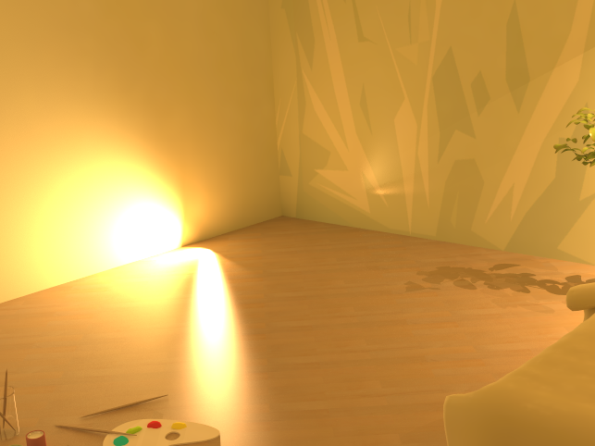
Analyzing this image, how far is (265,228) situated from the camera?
17.1 feet

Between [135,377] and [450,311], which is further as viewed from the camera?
[450,311]

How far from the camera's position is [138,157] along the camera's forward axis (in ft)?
15.0

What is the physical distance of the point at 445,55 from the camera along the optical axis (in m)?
4.42

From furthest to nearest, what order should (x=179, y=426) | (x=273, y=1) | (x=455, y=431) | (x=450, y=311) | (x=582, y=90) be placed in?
(x=273, y=1) → (x=582, y=90) → (x=450, y=311) → (x=179, y=426) → (x=455, y=431)

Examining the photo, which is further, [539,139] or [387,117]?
[387,117]

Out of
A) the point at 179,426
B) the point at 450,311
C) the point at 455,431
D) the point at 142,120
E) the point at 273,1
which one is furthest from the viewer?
the point at 273,1

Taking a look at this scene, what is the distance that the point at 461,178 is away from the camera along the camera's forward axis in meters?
4.52

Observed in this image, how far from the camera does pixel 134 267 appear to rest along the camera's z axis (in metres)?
4.51

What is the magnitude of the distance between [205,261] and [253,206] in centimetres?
84

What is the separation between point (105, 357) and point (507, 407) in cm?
190

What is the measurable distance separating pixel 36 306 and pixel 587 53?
2888 millimetres

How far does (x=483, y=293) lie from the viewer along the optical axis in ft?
12.5

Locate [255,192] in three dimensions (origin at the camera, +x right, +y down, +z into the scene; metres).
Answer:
(-0.27, -0.19, 5.30)

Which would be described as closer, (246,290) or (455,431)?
(455,431)

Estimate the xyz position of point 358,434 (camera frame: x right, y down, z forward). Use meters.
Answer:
(0.19, 0.67, 2.60)

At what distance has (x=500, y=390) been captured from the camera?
1.92 metres

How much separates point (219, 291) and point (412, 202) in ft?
4.47

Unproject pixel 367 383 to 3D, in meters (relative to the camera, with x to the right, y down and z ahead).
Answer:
(0.25, 0.57, 2.96)

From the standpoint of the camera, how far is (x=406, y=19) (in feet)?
14.9

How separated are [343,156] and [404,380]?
90.3 inches

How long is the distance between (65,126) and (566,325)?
2.58 meters

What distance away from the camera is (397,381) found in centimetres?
296
